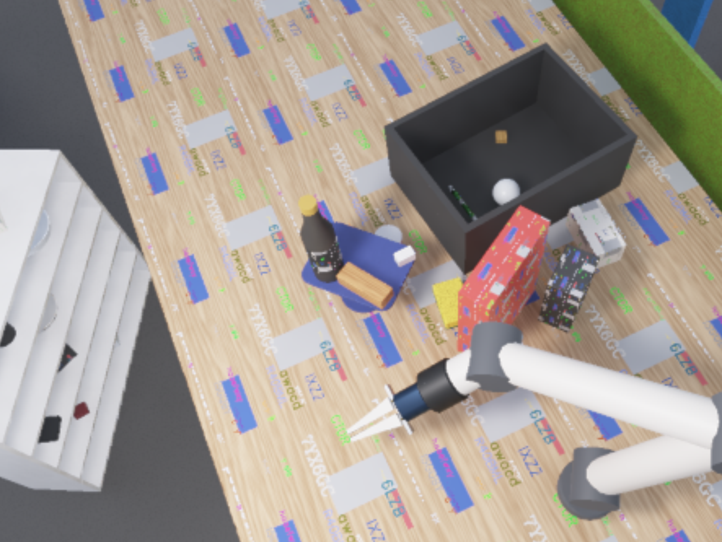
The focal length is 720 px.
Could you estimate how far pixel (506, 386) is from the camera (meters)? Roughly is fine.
Close to 1.1 metres.
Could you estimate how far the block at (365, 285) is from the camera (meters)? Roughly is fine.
Close to 1.3 metres.
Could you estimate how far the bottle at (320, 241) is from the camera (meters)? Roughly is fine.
Close to 1.2 metres.
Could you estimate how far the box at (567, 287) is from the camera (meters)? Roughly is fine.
Close to 1.3 metres.
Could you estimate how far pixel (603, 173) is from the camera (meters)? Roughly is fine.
Close to 1.4 metres.
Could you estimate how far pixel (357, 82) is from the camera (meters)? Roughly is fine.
Close to 1.8 metres.
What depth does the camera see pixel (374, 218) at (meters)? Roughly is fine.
It's 1.6 metres away.
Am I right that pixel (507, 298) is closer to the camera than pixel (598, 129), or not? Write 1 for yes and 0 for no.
1
